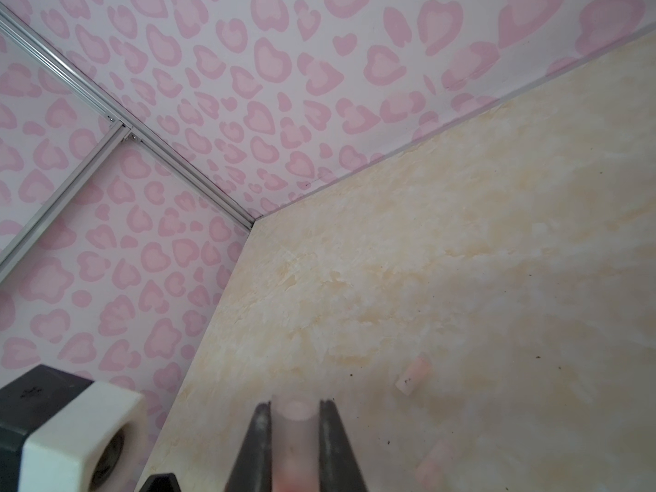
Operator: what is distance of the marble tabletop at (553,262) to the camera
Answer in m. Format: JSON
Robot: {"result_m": 0.303}
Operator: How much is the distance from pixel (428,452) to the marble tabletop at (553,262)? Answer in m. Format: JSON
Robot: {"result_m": 0.193}
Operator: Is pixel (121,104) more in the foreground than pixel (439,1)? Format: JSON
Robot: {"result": false}
